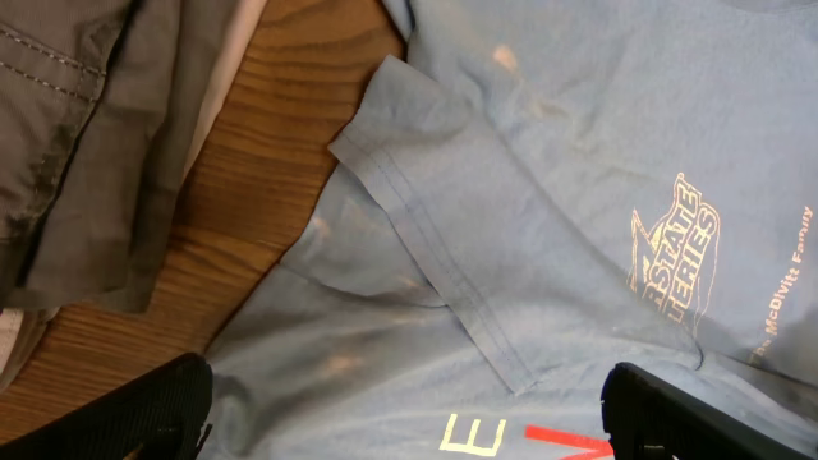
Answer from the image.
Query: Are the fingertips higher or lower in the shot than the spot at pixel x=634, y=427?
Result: higher
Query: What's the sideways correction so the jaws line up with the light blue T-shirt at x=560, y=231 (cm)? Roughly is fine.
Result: right 8 cm
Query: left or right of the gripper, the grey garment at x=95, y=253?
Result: left
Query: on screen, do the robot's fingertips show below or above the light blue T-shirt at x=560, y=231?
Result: below
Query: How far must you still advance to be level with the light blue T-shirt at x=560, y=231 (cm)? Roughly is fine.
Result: 13 cm
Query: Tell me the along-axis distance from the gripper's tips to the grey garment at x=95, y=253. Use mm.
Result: 43 mm
